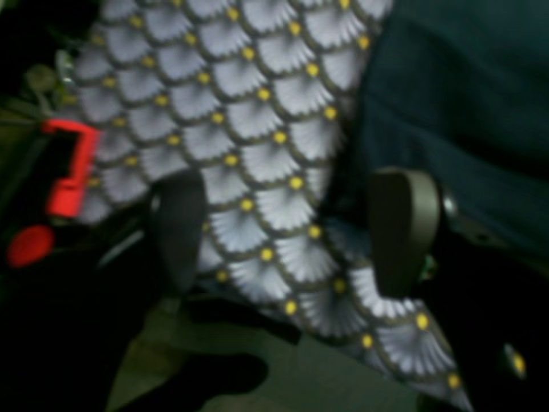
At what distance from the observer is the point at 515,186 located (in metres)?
0.134

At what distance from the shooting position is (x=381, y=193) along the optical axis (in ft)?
0.303

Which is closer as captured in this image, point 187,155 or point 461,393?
point 461,393

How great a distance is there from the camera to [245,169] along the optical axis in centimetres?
16.7

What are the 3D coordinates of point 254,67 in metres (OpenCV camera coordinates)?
(-0.011, -0.076, 0.172)

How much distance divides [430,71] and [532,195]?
7.4 centimetres

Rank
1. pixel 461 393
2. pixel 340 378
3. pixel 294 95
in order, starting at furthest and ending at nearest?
pixel 340 378 > pixel 294 95 > pixel 461 393

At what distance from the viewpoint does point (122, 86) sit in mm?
191

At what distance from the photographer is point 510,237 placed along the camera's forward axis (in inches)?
5.18

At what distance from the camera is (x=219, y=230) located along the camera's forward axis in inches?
6.56

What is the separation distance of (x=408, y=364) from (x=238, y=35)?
191 millimetres

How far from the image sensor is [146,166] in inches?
7.21

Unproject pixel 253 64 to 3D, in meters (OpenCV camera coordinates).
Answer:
(-0.011, -0.078, 0.173)

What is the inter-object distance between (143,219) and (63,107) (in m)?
0.165

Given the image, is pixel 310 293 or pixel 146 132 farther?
pixel 146 132

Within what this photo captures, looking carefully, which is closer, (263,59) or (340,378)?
(263,59)

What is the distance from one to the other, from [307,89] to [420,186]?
105 millimetres

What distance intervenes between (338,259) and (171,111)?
12.5cm

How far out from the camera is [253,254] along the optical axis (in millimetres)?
161

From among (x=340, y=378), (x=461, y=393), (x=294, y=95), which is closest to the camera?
(x=461, y=393)

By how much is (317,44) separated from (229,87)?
0.053 m

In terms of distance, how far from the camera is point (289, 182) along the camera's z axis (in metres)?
0.160

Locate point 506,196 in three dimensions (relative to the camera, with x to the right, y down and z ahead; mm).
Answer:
(105, -4, 135)
